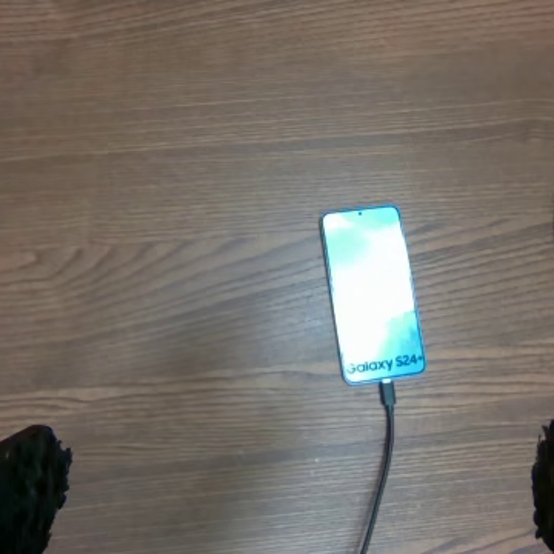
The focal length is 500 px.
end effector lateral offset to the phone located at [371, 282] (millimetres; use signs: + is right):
59
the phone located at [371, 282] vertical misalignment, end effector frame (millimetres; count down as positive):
133
